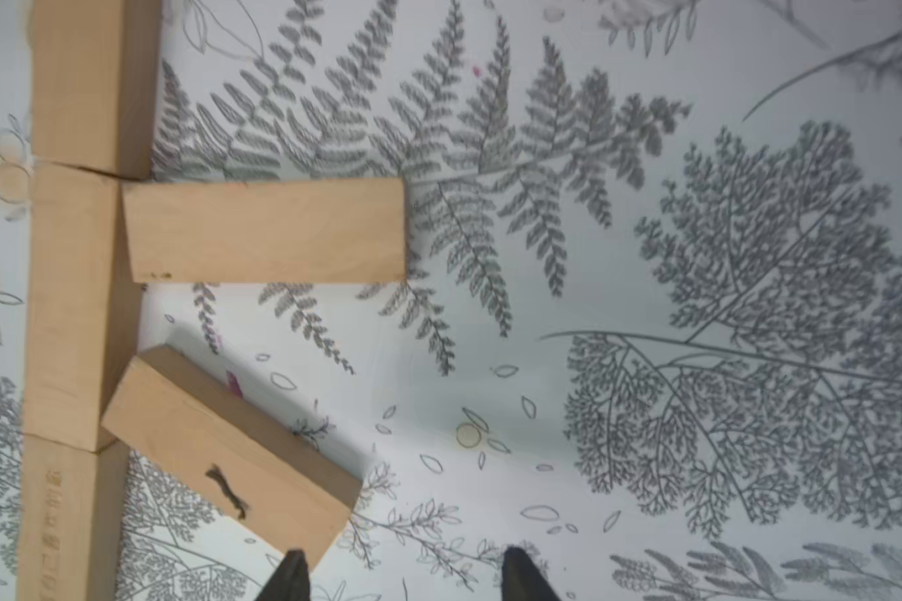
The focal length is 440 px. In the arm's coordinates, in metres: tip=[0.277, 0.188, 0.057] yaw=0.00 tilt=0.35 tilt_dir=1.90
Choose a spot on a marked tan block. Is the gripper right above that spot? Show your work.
Marked tan block: pixel (176, 415)
Going straight down, the gripper lands at: (417, 475)
Error right in the image ~ -0.069 m
Error up in the image ~ 0.020 m
Image right, in the arm's axes = (cos(yaw), sin(yaw)) = (cos(0.00), sin(0.00)) = (1.000, 0.000)
Image up, in the arm's axes = (-sin(yaw), cos(yaw)) = (0.000, 1.000)
Move = error right * image right + error up * image up = -0.069 * (1.000, 0.000) + 0.020 * (0.000, 1.000) = (-0.069, 0.020) m
Goal = tip + move = (0.277, 0.188) + (-0.069, 0.020) = (0.208, 0.208) m
Length of the move = sqrt((-0.069)**2 + 0.020**2) = 0.072 m
Lined up (within 0.02 m)? 0.072 >= 0.02, so no
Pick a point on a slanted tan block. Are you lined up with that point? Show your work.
Slanted tan block: pixel (71, 481)
Going straight down, the gripper lands at: (417, 475)
Error right in the image ~ -0.104 m
Error up in the image ~ -0.001 m
Image right, in the arm's axes = (cos(yaw), sin(yaw)) = (cos(0.00), sin(0.00)) = (1.000, 0.000)
Image up, in the arm's axes = (-sin(yaw), cos(yaw)) = (0.000, 1.000)
Move = error right * image right + error up * image up = -0.104 * (1.000, 0.000) + (-0.001) * (0.000, 1.000) = (-0.104, -0.001) m
Goal = tip + move = (0.277, 0.188) + (-0.104, -0.001) = (0.173, 0.187) m
Length of the move = sqrt((-0.104)**2 + (-0.001)**2) = 0.104 m
Lined up (within 0.02 m)? 0.104 >= 0.02, so no
